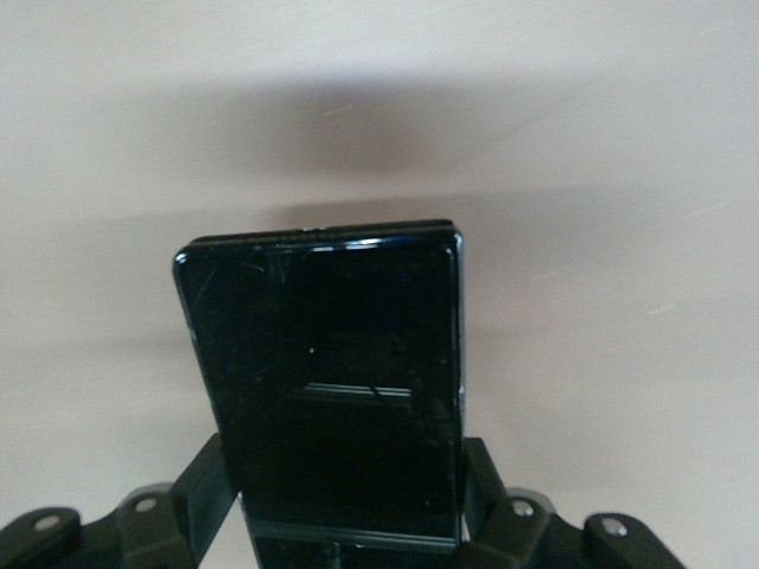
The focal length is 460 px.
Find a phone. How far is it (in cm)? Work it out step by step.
Location: (325, 331)
Edge pixels: (213, 407), (462, 388)
Span in the image = sqrt((462 - 213)^2 + (407 - 388)^2) = 250 px
True span: about 7.2 cm
Depth = focal length * true span / span in the image = 460 * 7.2 / 250 = 13.2 cm
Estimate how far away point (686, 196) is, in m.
0.172
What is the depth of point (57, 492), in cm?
23.4
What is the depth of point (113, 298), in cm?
18.9
